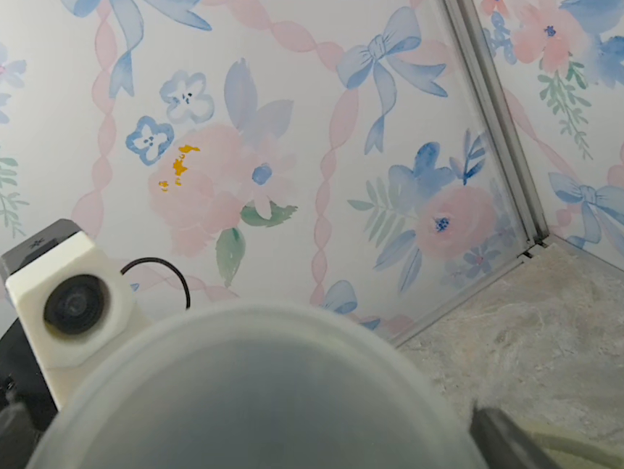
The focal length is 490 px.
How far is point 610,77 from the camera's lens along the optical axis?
568 mm

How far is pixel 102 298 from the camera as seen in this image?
0.542ft

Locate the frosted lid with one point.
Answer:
(253, 439)

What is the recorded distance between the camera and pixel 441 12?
70.5 centimetres

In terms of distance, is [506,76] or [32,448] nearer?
[32,448]

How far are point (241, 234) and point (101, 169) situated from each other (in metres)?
0.218

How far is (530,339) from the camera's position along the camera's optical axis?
2.392ft

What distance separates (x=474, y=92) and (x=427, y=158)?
119 millimetres

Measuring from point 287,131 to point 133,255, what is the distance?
0.272 m

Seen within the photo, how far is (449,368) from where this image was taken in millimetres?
749

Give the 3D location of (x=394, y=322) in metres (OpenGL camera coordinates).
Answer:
(0.136, -0.135, -0.885)

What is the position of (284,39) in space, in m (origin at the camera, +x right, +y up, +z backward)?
(-0.040, 0.249, -0.637)

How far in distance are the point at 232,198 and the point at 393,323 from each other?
14.46 inches

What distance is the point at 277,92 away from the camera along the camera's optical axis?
26.04 inches

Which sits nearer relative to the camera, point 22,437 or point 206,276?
point 22,437

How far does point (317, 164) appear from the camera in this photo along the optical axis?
72.5 centimetres

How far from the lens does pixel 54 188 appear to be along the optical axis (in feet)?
1.979

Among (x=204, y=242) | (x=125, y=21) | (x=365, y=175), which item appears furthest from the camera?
(x=365, y=175)
